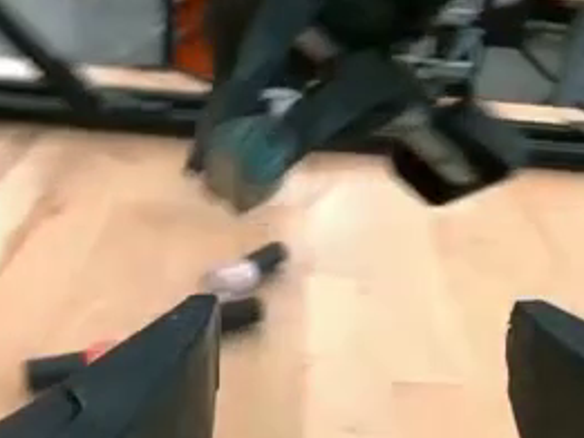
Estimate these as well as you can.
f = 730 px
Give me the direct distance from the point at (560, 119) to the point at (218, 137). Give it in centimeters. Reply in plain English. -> Straight-line distance, the point at (560, 119) to the point at (218, 137): 59.1 cm.
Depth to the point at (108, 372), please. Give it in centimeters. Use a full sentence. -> Relative to the camera, the point at (108, 372) sits at a depth of 7.8 cm.
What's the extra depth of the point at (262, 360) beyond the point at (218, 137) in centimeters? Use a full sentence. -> The depth gap between the point at (218, 137) and the farther point at (262, 360) is 15.9 cm.
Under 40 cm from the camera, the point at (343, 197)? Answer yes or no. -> no
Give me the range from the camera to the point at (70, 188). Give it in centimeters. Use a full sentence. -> The range from the camera to the point at (70, 188) is 55.4 cm.
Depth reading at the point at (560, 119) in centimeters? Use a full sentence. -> The point at (560, 119) appears at a camera distance of 74.3 cm.
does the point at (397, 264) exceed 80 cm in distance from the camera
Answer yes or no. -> no
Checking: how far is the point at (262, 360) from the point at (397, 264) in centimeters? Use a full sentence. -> The distance of the point at (262, 360) from the point at (397, 264) is about 14.2 cm.
